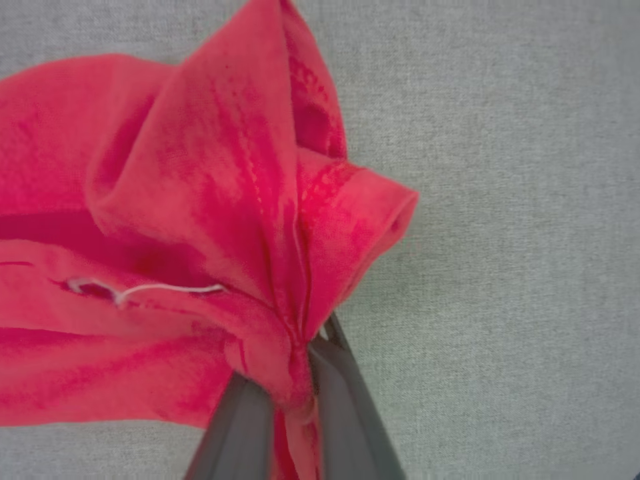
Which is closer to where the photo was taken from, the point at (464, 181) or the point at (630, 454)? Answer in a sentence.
I'd say the point at (464, 181).

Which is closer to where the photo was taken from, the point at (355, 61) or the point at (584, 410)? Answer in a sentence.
I'd say the point at (355, 61).

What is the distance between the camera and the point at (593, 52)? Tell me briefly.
About 17.2 centimeters.

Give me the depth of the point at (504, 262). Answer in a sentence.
The camera is 17.5 centimeters from the point at (504, 262).

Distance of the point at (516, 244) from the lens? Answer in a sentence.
I'd say 17.4 centimeters.

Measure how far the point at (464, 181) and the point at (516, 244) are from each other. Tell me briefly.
Estimated: 4.5 centimeters.

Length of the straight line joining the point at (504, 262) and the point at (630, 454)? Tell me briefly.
Looks like 14.4 centimeters.

